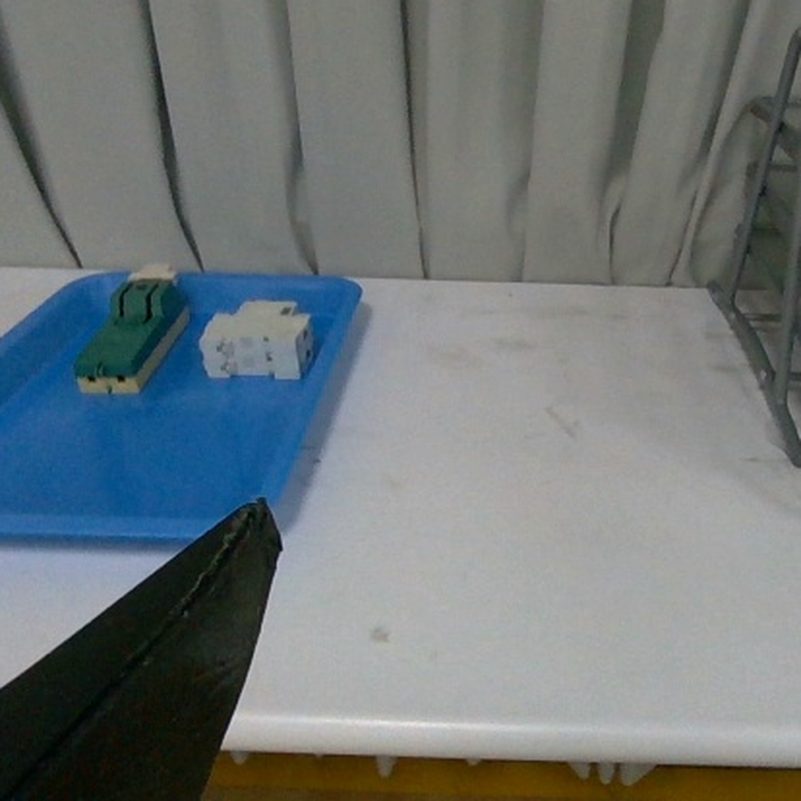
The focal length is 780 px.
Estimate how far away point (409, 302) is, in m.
0.73
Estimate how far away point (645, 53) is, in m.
0.65
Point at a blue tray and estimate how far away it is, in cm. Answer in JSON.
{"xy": [12, 453], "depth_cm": 52.5}
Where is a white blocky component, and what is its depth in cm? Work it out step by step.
Location: (266, 337)
Edge pixels: (202, 339), (312, 339)
Size in the image = 312 - 202 = 110 px
Physical size ≈ 8.3 cm
Depth = focal length * physical size / size in the image = 780 * 8.3 / 110 = 58.9 cm
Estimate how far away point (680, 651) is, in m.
0.40
